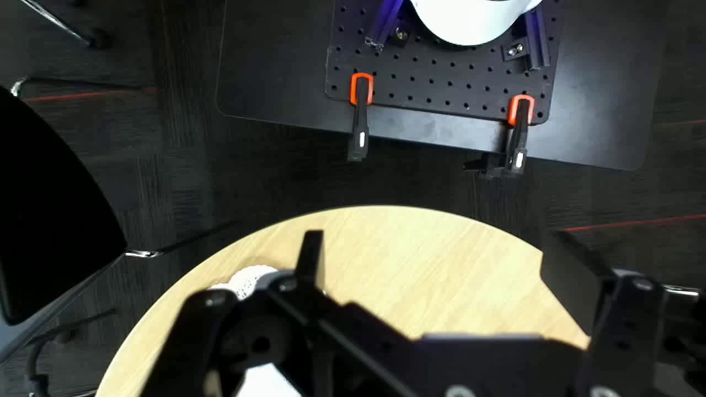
Measure the straight-line distance from the bench @ 397,232 to the white doily @ 246,279. No need to be exact. Spell it out. twenty-three centimetres
What distance separates the bench @ 397,232 from the camera? No need to be exact. Spell it out. sixty centimetres
Compute the depth of point 684,208 in camera coordinates. No need to be exact. Spell it out. one hundred forty-four centimetres
How far from the camera would you say the white doily @ 246,279 is? No need to be exact. Spell it out. fifty-nine centimetres
